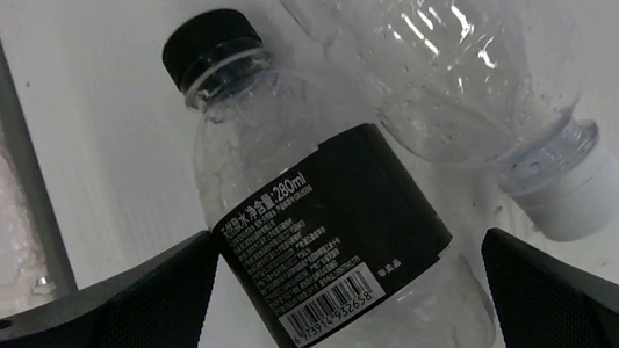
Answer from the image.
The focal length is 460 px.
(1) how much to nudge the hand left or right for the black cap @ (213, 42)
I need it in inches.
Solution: From here, 1.7 in left.
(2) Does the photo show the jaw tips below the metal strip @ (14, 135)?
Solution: Yes.
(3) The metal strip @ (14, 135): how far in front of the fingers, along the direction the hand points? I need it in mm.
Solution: Estimated 46 mm.
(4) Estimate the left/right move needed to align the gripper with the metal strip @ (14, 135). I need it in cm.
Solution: Looks like 13.4 cm left.
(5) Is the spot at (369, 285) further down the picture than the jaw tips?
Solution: Yes.
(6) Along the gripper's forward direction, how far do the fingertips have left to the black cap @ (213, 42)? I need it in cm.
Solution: It's 4.0 cm.
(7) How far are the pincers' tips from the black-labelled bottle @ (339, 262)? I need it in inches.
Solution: About 1.3 in straight-line.
